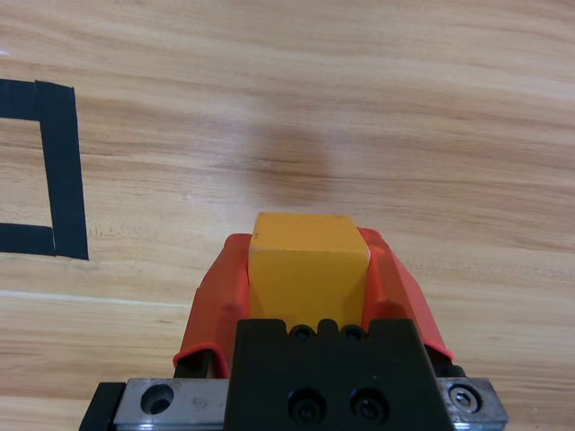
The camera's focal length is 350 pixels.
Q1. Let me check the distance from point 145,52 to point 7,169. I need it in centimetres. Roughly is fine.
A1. Looks like 11 cm.

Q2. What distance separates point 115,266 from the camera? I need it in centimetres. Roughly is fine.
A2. It's roughly 22 cm from the lens.

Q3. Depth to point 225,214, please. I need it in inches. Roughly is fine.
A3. Looks like 8 in.

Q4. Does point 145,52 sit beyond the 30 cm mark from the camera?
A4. No

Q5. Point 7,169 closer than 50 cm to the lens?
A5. Yes

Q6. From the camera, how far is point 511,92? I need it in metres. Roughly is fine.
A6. Point 511,92 sits about 0.19 m away.

